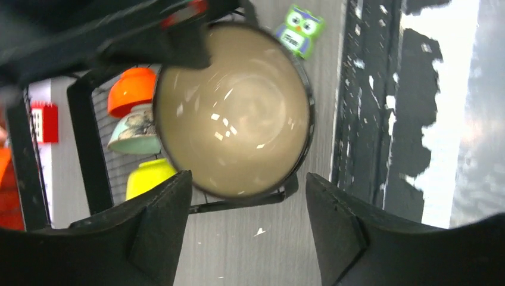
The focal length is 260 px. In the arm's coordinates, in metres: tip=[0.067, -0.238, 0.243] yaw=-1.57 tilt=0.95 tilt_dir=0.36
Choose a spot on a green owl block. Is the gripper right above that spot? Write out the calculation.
Green owl block: at (297, 33)
Spot straight below the gripper: (272, 169)
Offset right in the picture ≈ -0.030 m, after correcting for the viewing angle (in raw pixels, the point is right of the landing spot)
Offset up in the picture ≈ 0.167 m
Picture right, in the arm's axes = (cos(yaw), sin(yaw)) = (cos(-1.57), sin(-1.57)) = (0.001, -1.000)
Picture up, in the arm's axes = (-sin(yaw), cos(yaw)) = (1.000, 0.001)
Move = offset right * picture right + offset up * picture up = -0.030 * (0.001, -1.000) + 0.167 * (1.000, 0.001) = (0.167, 0.030) m
New position = tip + move = (0.067, -0.238) + (0.167, 0.030) = (0.234, -0.208) m
Distance to move = sqrt(0.167^2 + 0.030^2) = 0.170 m
Lined up (within 0.02 m)? 0.170 >= 0.02, so no
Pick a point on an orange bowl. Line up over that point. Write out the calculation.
Orange bowl: at (132, 89)
Spot straight below the gripper: (272, 169)
Offset right in the picture ≈ -0.256 m
Offset up in the picture ≈ 0.097 m
Picture right, in the arm's axes = (cos(yaw), sin(yaw)) = (cos(-1.57), sin(-1.57)) = (0.001, -1.000)
Picture up, in the arm's axes = (-sin(yaw), cos(yaw)) = (1.000, 0.001)
Move = offset right * picture right + offset up * picture up = -0.256 * (0.001, -1.000) + 0.097 * (1.000, 0.001) = (0.097, 0.256) m
New position = tip + move = (0.067, -0.238) + (0.097, 0.256) = (0.164, 0.018) m
Distance to move = sqrt(0.097^2 + 0.256^2) = 0.274 m
Lined up before the move (within 0.02 m)? 0.274 >= 0.02, so no
